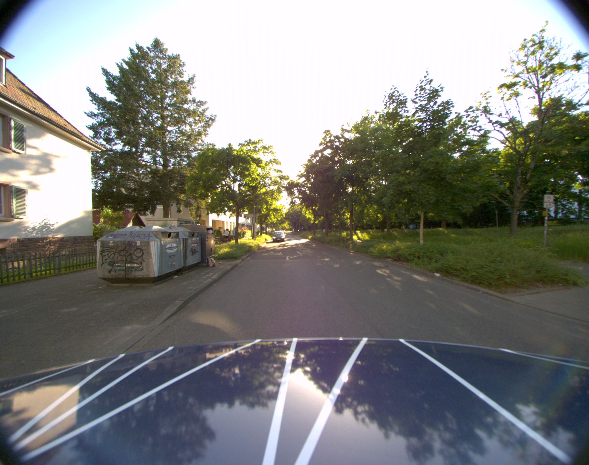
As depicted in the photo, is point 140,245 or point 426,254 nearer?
point 140,245

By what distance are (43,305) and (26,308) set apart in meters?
0.23

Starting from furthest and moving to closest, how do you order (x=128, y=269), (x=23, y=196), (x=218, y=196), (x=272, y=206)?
(x=272, y=206) > (x=218, y=196) > (x=23, y=196) > (x=128, y=269)

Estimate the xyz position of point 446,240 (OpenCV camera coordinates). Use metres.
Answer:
(11.44, 0.46, 15.73)

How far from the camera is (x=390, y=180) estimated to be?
9.05 metres

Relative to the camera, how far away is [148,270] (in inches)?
210

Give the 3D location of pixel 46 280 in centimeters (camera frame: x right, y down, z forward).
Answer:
(-818, 152, 680)

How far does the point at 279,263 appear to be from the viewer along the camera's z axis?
10905mm

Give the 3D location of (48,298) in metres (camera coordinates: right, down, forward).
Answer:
(-6.02, 1.55, 5.03)

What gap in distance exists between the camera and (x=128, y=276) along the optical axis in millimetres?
5286

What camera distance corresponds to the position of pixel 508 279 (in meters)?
5.01

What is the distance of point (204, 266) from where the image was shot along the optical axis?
330 inches

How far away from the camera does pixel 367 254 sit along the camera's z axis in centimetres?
1251

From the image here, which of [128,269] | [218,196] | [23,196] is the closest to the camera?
[128,269]

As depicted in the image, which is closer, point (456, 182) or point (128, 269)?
point (128, 269)

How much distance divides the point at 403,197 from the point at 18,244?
1645cm

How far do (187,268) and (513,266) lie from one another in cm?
987

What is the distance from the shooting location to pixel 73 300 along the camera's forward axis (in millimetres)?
4874

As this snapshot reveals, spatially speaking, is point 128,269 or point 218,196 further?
point 218,196

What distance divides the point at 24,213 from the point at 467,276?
55.8 feet

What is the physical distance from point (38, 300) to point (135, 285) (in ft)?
6.61

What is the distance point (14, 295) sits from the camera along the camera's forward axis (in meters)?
5.27

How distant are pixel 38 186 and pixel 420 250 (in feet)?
57.1
